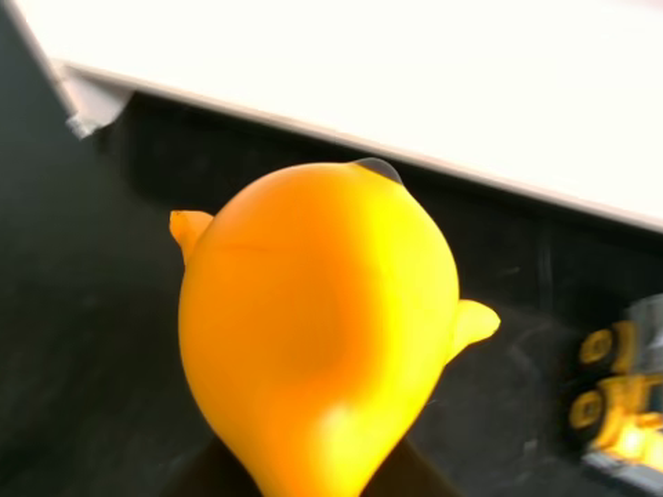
- Pixel [47, 28] or pixel [573, 216], farther from camera?
- Pixel [573, 216]
- Pixel [50, 115] or pixel [503, 68], farther from camera?
- Pixel [50, 115]
- Estimate, in the real 3D scene, the distance from pixel [503, 475] to pixel [573, 216].
- 207 mm
- How far does pixel [503, 68] sit from pixel [47, 28]?
- 308 mm
- Is pixel [503, 475] more distant from the camera than 200 mm?
- Yes
